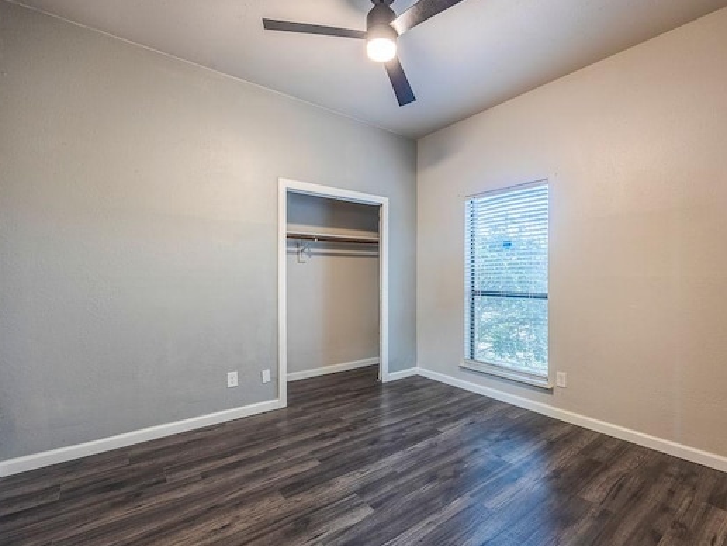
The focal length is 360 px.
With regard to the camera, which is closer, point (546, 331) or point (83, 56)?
point (83, 56)

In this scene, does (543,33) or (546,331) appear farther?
(546,331)

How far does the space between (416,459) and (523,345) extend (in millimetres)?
1499

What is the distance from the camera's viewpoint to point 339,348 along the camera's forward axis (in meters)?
4.43

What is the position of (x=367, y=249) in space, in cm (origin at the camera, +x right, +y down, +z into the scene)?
(7, -30, 467)

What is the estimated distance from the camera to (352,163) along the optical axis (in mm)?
3665

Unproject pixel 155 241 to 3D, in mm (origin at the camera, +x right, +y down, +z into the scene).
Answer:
(-1491, -229, 2674)

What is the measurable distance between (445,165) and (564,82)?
4.32ft

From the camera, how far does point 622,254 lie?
8.18 ft

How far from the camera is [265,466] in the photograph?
2.26 metres

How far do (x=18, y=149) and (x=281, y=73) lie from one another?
5.80 feet

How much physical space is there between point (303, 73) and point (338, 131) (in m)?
0.74

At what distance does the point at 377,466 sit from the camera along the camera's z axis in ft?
7.25

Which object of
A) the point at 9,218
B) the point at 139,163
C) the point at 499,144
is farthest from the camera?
the point at 499,144

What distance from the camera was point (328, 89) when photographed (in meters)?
3.10

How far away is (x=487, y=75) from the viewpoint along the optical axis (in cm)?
280

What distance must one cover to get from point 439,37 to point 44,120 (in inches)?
101

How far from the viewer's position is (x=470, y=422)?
9.18ft

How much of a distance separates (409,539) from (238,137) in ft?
9.74

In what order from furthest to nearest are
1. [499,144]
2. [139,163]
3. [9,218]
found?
[499,144], [139,163], [9,218]

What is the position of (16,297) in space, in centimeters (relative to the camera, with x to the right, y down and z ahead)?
(-205, 15, 224)

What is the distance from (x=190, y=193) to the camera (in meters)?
2.81

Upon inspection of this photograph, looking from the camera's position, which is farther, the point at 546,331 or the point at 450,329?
the point at 450,329
